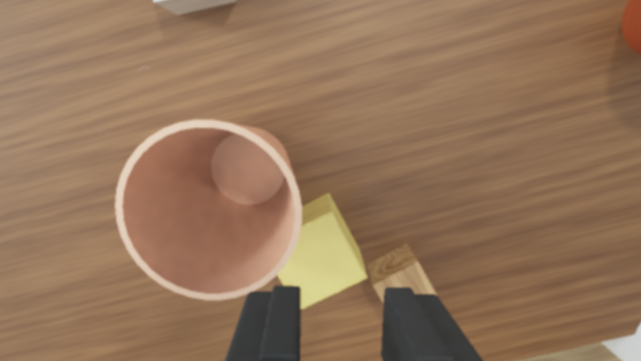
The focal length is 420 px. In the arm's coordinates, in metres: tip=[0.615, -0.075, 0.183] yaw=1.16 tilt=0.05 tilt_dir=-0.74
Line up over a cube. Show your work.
Cube: at (323, 254)
Spot straight below the gripper: (325, 179)
Gap right in the image ≈ -0.001 m
Gap up in the image ≈ -0.036 m
Image right, in the arm's axes = (cos(yaw), sin(yaw)) = (cos(1.16), sin(1.16)) = (0.399, 0.917)
Image up, in the arm's axes = (-sin(yaw), cos(yaw)) = (-0.917, 0.399)
Move = gap right × image right + gap up × image up = -0.001 × (0.399, 0.917) + (-0.036) × (-0.917, 0.399) = (0.033, -0.015) m
Goal = tip + move = (0.615, -0.075) + (0.033, -0.015) = (0.648, -0.090) m
Length of the move = √(0.033² + (-0.015)²) = 0.036 m
Lined up before the move (within 0.02 m)? 0.036 ≥ 0.02, so no
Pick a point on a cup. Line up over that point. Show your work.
Cup: at (209, 208)
Spot straight below the gripper: (325, 179)
Gap right in the image ≈ -0.074 m
Gap up in the image ≈ -0.014 m
Image right, in the arm's axes = (cos(yaw), sin(yaw)) = (cos(1.16), sin(1.16)) = (0.399, 0.917)
Image up, in the arm's axes = (-sin(yaw), cos(yaw)) = (-0.917, 0.399)
Move = gap right × image right + gap up × image up = -0.074 × (0.399, 0.917) + (-0.014) × (-0.917, 0.399) = (-0.017, -0.073) m
Goal = tip + move = (0.615, -0.075) + (-0.017, -0.073) = (0.598, -0.148) m
Length of the move = √((-0.017)² + (-0.073)²) = 0.075 m
Lined up before the move (within 0.02 m)? 0.075 ≥ 0.02, so no
